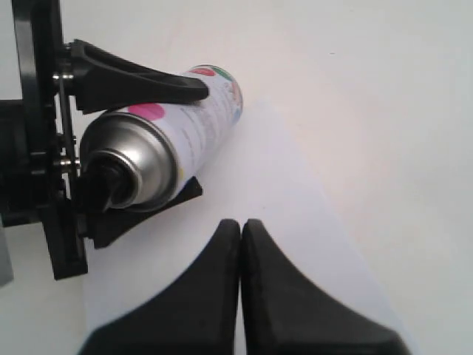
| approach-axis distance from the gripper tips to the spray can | 8.7 cm |
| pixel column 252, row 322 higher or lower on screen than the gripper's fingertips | lower |
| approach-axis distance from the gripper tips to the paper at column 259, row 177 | 21.3 cm |
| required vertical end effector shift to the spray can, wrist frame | 1.0 cm up |
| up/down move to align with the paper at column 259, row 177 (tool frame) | 5.9 cm down |
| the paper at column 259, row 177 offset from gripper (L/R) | 2.3 cm to the right |
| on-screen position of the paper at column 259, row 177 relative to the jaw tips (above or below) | above |
